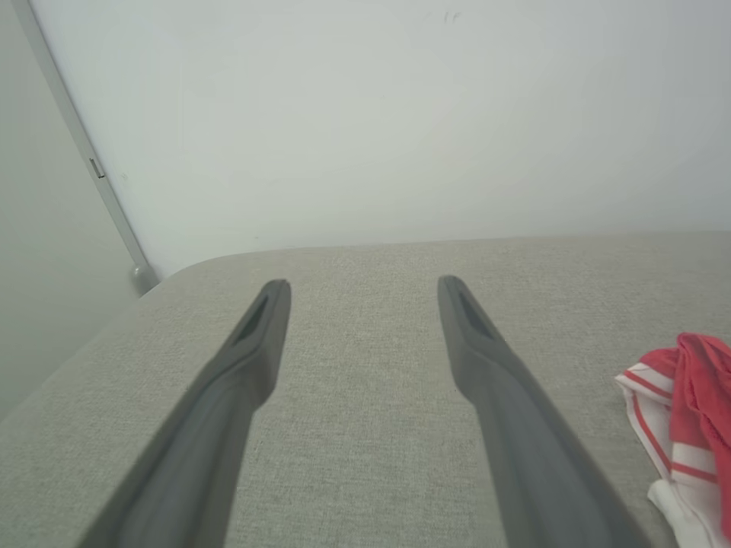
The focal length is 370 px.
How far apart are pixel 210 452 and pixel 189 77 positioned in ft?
2.307

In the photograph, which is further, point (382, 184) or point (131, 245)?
point (131, 245)

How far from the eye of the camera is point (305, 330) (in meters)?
0.337

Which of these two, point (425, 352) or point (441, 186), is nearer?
point (425, 352)

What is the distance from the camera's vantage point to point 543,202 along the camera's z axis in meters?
0.588

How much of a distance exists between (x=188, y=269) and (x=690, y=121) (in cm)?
74.0

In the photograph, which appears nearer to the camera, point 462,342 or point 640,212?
point 462,342

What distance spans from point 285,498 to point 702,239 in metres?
0.476

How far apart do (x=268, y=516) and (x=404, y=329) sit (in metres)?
0.165

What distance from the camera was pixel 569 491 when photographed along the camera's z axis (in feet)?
0.174

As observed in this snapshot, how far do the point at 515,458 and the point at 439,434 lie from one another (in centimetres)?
18.2

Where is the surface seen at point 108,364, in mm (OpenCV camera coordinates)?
(-238, 84, 353)

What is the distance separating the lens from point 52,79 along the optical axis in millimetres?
636

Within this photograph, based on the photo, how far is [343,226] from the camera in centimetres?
69.3

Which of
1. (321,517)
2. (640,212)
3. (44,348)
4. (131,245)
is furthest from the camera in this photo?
(131,245)

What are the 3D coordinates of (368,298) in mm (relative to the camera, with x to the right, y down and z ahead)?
(5, 24, 370)

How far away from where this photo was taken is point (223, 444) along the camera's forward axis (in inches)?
2.63

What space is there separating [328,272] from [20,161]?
0.571 meters

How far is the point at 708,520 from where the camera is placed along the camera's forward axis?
0.152 meters

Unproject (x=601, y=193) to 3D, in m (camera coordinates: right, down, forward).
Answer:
(0.374, -0.127, 0.562)

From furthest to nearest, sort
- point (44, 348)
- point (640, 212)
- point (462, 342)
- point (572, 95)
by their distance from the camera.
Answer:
point (44, 348), point (640, 212), point (572, 95), point (462, 342)

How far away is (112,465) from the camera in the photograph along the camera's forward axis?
0.251m

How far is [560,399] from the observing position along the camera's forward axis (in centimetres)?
23.3
